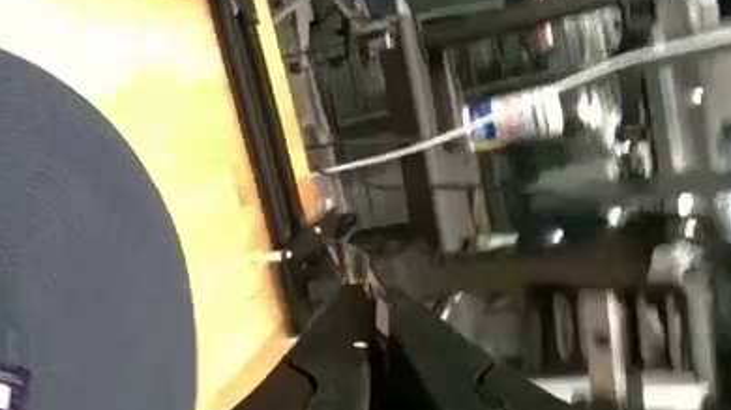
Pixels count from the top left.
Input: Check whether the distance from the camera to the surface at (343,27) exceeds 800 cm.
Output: No
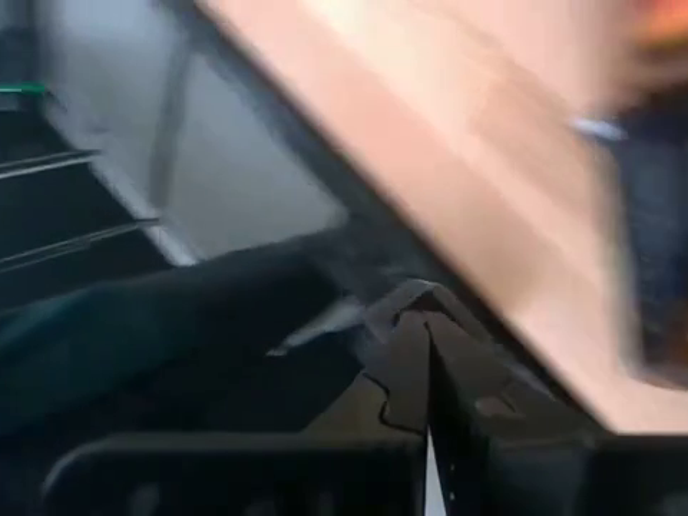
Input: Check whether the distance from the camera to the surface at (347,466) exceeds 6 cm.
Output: No
